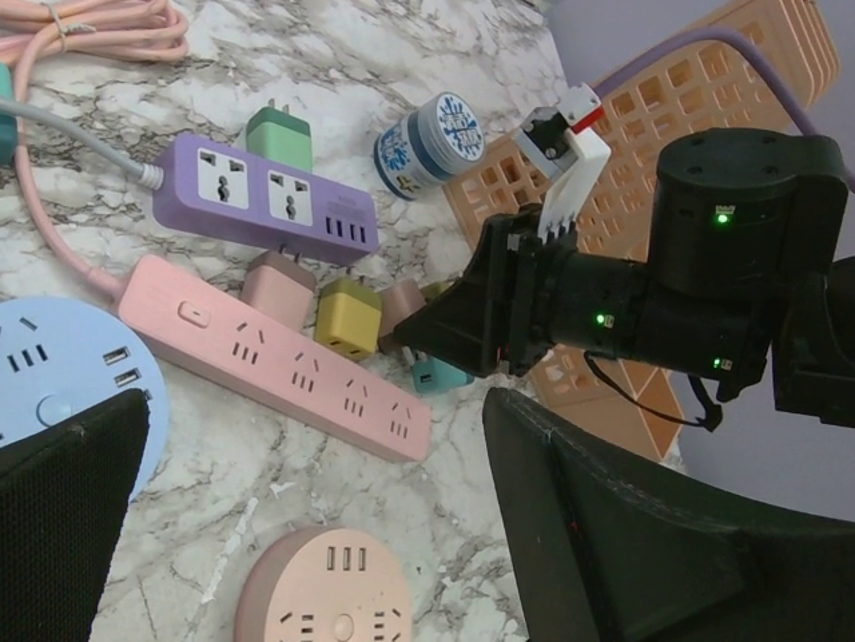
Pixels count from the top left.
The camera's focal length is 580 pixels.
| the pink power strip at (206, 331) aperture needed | 48 mm. |
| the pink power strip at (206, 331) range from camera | 318 mm. |
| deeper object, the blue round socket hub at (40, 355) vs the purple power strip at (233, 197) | The purple power strip. |
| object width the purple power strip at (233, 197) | 55 mm. |
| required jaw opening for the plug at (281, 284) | 45 mm. |
